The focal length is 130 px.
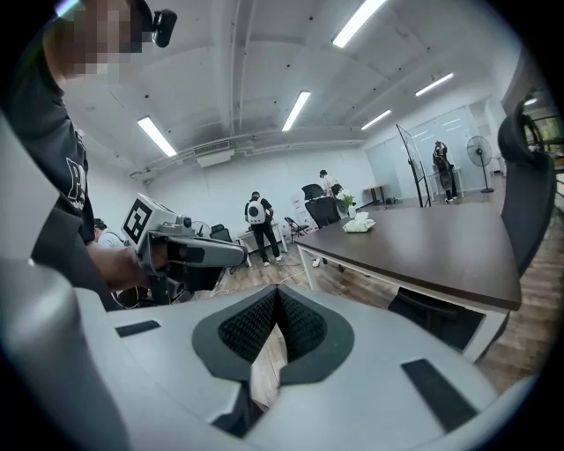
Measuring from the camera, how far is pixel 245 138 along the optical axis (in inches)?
126.60

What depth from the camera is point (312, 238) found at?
1.002m

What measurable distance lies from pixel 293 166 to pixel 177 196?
3.647m

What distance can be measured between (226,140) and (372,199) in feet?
18.935

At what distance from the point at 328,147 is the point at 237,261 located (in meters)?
5.509

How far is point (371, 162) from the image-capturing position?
481.6 cm

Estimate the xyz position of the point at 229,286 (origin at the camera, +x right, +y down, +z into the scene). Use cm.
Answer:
(-93.5, 121.5, 222.4)

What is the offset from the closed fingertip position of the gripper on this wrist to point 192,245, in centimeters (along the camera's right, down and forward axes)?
(-10.1, -2.3, 3.9)

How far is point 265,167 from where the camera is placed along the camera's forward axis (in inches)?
153.30

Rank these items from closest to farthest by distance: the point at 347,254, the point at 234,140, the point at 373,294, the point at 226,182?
the point at 347,254
the point at 373,294
the point at 234,140
the point at 226,182

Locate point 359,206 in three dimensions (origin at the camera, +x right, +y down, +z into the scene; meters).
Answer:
(3.127, -0.578, 4.801)

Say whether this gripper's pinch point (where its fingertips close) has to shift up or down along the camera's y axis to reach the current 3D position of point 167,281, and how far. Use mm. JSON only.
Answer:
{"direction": "down", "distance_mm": 31}

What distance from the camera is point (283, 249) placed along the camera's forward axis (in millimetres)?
3388

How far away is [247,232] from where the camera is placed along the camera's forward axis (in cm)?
337.4

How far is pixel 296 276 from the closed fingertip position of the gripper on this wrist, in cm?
201.2

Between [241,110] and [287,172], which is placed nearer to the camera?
[241,110]

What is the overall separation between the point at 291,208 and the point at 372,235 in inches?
136.48

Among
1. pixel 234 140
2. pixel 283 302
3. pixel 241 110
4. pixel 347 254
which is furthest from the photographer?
pixel 234 140

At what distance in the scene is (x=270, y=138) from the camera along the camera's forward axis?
3.742m

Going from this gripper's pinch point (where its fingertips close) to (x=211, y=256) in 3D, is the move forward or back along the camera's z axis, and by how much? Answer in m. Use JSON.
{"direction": "forward", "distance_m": 0.044}

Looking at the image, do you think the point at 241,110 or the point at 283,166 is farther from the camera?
the point at 283,166

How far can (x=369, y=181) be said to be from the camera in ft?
16.219

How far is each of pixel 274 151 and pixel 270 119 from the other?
95.3 cm

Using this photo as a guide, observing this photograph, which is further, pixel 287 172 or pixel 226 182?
pixel 287 172

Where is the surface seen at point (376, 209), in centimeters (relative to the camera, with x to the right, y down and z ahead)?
(337.2, -41.7, 404.1)

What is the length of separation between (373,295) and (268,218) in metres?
2.188

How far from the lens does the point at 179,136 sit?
2.436 meters
